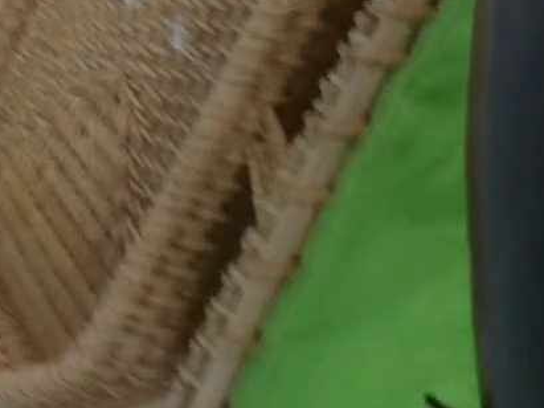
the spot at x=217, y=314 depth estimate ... 0.213 m
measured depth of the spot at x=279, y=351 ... 0.211 m
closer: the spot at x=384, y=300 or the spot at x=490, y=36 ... the spot at x=490, y=36
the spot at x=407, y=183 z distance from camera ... 0.209 m
